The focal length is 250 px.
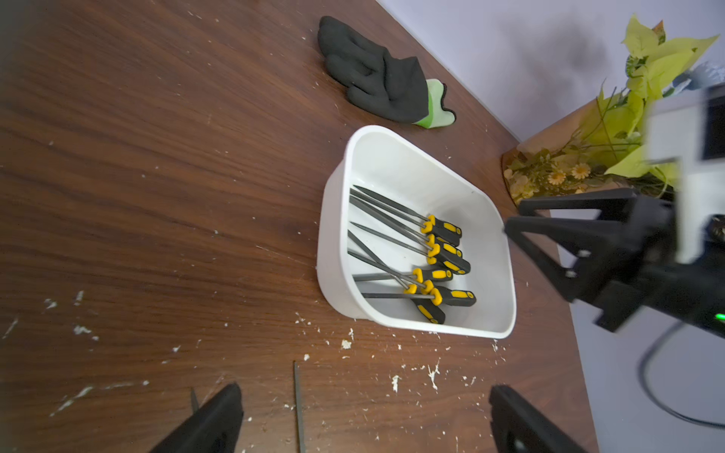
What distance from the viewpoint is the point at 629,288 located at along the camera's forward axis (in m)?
0.17

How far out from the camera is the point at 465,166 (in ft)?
1.47

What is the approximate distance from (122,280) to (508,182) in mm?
601

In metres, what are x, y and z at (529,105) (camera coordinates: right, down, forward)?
(0.381, -0.301, 0.582)

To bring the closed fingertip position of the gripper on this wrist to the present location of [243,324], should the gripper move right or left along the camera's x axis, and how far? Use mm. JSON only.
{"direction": "left", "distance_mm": 87}

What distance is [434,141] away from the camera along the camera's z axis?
40.6 centimetres

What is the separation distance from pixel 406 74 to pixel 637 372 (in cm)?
71.2

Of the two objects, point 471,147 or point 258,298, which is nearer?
point 258,298

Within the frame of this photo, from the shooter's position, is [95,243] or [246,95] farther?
[246,95]

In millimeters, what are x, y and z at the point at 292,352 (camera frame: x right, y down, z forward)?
(-56, 79, 201)

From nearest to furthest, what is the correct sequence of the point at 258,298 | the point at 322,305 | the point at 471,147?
the point at 258,298
the point at 322,305
the point at 471,147

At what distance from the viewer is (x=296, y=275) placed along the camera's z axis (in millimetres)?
218

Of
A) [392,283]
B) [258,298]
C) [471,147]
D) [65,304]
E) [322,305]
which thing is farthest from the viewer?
[471,147]

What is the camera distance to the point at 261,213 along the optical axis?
0.21 meters

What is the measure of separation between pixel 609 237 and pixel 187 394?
0.978ft

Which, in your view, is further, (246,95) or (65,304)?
(246,95)

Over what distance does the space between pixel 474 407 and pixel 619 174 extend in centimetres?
37.0

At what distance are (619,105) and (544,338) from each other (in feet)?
1.26

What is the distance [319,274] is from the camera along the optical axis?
0.22 metres

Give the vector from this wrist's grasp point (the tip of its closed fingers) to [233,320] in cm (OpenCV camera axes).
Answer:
(-9.3, -0.1, 8.7)

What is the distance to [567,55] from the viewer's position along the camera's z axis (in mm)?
487

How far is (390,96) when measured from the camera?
334 millimetres

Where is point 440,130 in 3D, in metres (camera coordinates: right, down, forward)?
(0.131, -0.180, 0.426)

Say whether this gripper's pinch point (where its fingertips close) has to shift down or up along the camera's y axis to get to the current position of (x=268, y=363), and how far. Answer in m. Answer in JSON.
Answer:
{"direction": "down", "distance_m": 0.031}

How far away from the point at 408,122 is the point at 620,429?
2.369 ft

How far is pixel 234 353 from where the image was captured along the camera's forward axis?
178mm

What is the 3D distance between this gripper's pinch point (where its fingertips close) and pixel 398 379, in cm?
18.1
